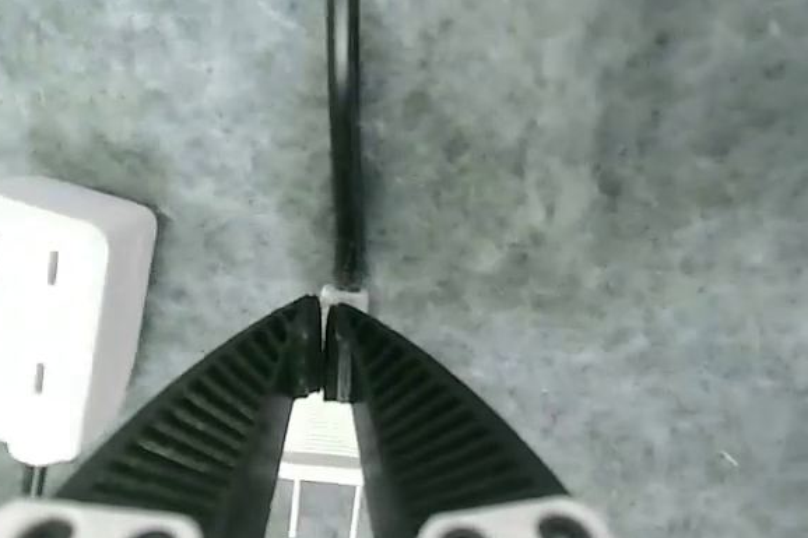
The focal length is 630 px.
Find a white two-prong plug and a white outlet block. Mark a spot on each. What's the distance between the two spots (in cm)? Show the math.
White two-prong plug: at (322, 443), depth ≈ 12.6 cm
White outlet block: at (41, 317), depth ≈ 11.1 cm
Gap across the image ≈ 5.5 cm
Depth gap = 12.6 - 11.1 = 1.5 cm
Total distance = √(gap across the image² + depth gap²) = √(5.5² + 1.5²) = 5.7 cm
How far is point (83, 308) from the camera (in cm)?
11.0
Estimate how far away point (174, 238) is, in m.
0.126
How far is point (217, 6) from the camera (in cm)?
11.1
